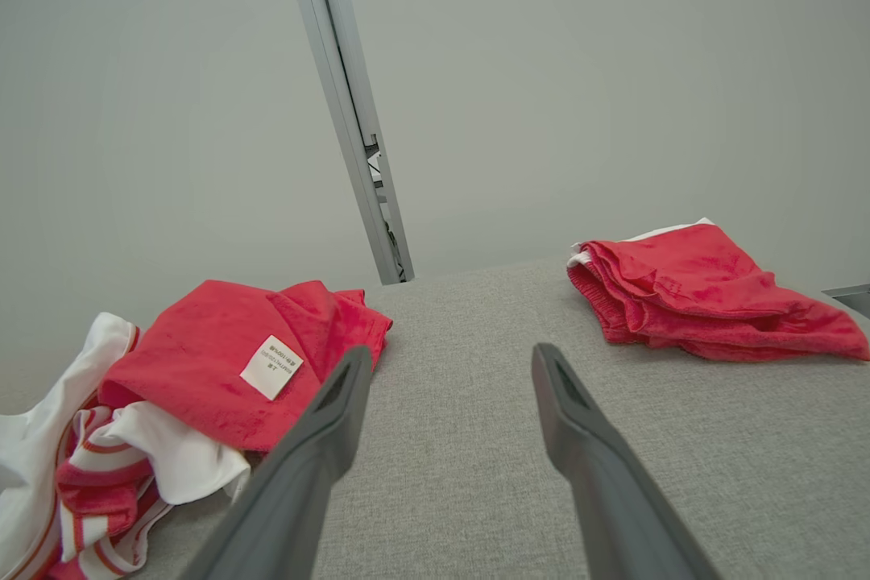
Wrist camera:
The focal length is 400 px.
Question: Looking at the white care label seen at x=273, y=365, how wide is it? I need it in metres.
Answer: 0.026 m

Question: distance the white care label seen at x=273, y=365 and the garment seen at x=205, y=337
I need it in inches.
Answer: 2.1 in

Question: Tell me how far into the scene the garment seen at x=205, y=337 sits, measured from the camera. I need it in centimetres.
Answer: 25.2 cm

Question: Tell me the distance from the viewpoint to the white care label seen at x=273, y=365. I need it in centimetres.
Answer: 24.0 cm

